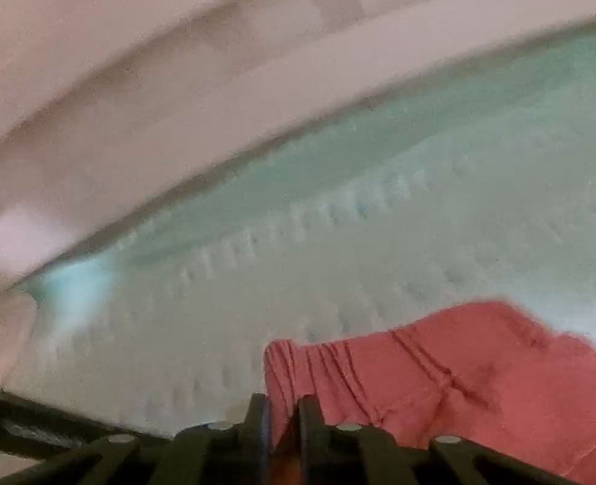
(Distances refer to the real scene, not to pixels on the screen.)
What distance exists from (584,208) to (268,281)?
20.5 centimetres

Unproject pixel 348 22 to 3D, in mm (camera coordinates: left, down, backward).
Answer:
(-54, -234, -445)

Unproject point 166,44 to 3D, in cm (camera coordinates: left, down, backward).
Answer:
(12.7, -20.0, -41.4)

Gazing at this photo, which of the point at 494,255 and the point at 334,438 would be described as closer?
the point at 334,438

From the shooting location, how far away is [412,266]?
0.252 m

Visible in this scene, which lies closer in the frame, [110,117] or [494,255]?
[494,255]

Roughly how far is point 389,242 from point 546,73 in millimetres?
318

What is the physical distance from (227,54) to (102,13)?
0.440 ft

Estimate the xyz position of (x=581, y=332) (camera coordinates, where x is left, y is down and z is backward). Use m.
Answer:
(-0.126, 0.035, -0.173)

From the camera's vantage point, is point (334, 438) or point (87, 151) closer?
point (334, 438)

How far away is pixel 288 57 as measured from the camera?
44.9 centimetres

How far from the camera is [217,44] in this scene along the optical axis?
16.82 inches

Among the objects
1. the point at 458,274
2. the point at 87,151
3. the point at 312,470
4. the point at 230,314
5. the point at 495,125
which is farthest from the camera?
the point at 87,151

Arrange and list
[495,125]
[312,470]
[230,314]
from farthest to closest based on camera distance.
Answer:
[495,125] > [230,314] > [312,470]

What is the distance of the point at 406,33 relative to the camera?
459 mm

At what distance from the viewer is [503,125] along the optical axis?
0.360 meters

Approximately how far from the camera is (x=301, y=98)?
1.535ft

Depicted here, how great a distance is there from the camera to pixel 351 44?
45.5 centimetres

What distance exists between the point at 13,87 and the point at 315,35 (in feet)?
1.022

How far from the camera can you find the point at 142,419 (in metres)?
0.232

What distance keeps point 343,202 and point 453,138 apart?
0.387 ft

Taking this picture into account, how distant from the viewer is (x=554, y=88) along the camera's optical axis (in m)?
0.391

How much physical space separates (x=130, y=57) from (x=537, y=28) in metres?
0.463
